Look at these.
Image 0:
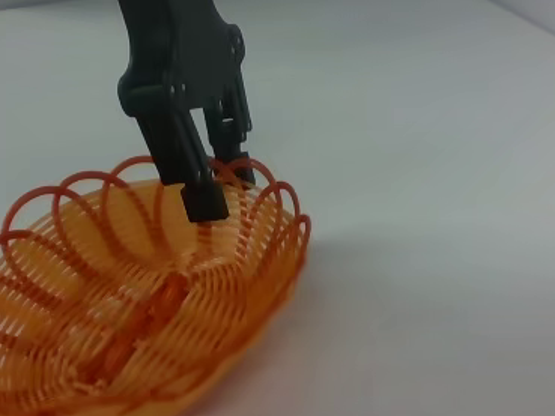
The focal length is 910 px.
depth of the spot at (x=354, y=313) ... 42 centimeters.
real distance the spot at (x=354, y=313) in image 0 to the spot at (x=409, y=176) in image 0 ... 13 centimeters.
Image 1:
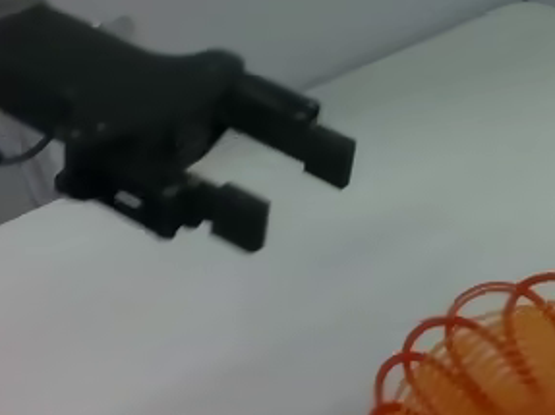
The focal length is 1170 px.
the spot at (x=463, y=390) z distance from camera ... 47 centimeters.
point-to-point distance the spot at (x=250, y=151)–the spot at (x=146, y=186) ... 44 centimeters.
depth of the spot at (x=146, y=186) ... 40 centimeters.
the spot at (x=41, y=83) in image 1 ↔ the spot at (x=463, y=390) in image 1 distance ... 21 centimeters.
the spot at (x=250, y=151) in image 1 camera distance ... 83 centimeters.
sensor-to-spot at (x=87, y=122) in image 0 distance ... 60 centimeters.
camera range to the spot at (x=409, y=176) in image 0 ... 53 centimeters.
